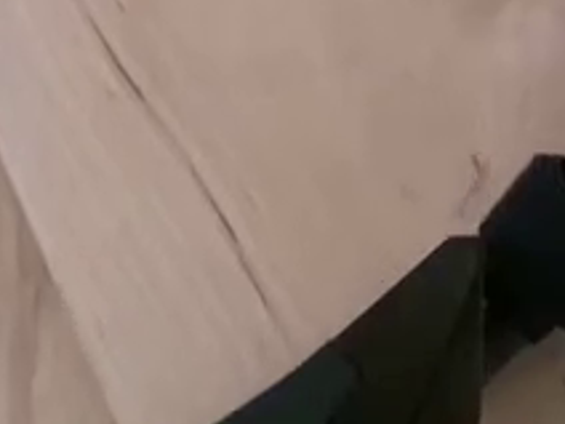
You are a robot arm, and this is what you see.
What's the z-distance of the spot at column 366, row 233 from the camera? Measure in centimetres. 13.0 cm.
Which is closer to where the photo was taken from, the spot at column 254, row 9 or the spot at column 494, row 420? Closer: the spot at column 494, row 420
From the camera, how far is the spot at column 273, row 262? Measure in centimetres. The spot at column 273, row 262 sits about 13.6 cm away.
The spot at column 11, row 321 and the spot at column 366, row 89: which of them is farther from the lens? The spot at column 11, row 321 is the farther one.
distance camera the spot at column 169, row 233
Measure in centimetres. Approximately 14.5 cm.
Please compute the straight-line distance between the spot at column 254, row 9 and the spot at column 366, row 233. Measure in centimetres. roughly 4.3 cm
Can you measure the spot at column 273, row 262 to the spot at column 366, row 89? Measure in centimetres. ~3.0 cm
